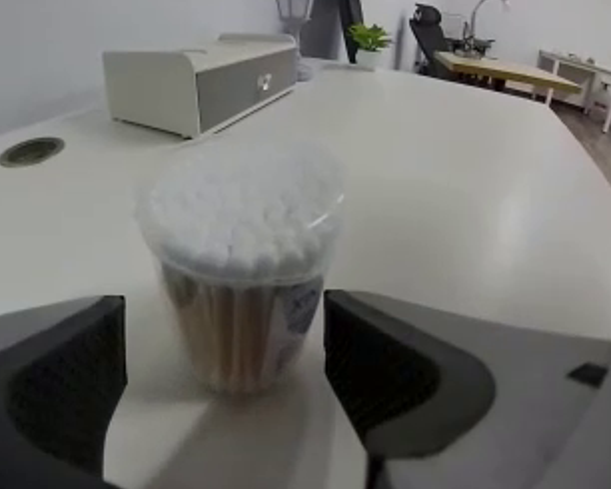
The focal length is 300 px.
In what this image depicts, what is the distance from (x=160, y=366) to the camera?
113 mm

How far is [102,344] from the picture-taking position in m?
0.070

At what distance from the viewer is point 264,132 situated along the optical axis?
288 mm

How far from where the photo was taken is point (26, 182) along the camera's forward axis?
174 mm

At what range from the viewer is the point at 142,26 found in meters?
0.364

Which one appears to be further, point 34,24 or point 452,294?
point 34,24

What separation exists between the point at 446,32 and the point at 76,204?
9.618ft

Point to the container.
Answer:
[240, 272]

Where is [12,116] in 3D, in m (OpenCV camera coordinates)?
(-0.396, -0.147, 0.262)

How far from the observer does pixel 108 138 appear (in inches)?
9.72

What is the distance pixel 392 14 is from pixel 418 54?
1437mm

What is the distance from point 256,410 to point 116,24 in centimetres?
52.6

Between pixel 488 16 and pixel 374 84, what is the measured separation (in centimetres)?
438.9

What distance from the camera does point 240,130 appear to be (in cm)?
28.7

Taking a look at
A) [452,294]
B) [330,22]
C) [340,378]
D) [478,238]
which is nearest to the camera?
[340,378]

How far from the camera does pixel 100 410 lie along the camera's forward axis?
7.0 centimetres

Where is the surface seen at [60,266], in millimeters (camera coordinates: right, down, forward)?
(-126, 21, 132)

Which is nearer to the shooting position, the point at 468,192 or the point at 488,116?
the point at 468,192
